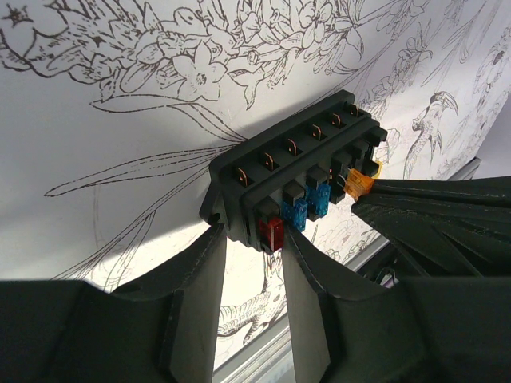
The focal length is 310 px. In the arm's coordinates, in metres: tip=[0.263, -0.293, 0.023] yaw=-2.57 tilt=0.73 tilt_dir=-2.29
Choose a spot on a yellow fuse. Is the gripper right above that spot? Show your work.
Yellow fuse: at (357, 185)
Spot straight below the gripper: (242, 230)
Gap right in the picture ≈ 0.052 m
Gap up in the picture ≈ 0.016 m
Picture right, in the arm's axes = (cos(yaw), sin(yaw)) = (cos(-2.57), sin(-2.57)) = (-0.841, -0.541)
Picture up, in the arm's axes = (-sin(yaw), cos(yaw)) = (0.541, -0.841)
Move = gap right · picture right + gap up · picture up = 0.052 · (-0.841, -0.541) + 0.016 · (0.541, -0.841) = (-0.035, -0.042) m
Goal = tip + move = (0.263, -0.293) + (-0.035, -0.042) = (0.228, -0.335) m
Distance to move = √((-0.035)² + (-0.042)²) = 0.055 m
Lined up (within 0.02 m)? 0.055 ≥ 0.02, so no
